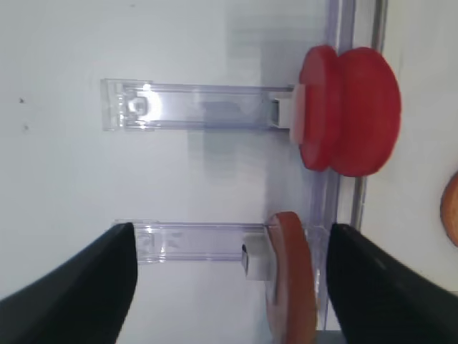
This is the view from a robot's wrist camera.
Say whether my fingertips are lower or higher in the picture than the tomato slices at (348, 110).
Lower.
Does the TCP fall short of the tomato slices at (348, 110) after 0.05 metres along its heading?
Yes.
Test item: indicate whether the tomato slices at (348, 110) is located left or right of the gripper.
right
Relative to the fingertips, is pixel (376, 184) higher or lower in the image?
Higher.
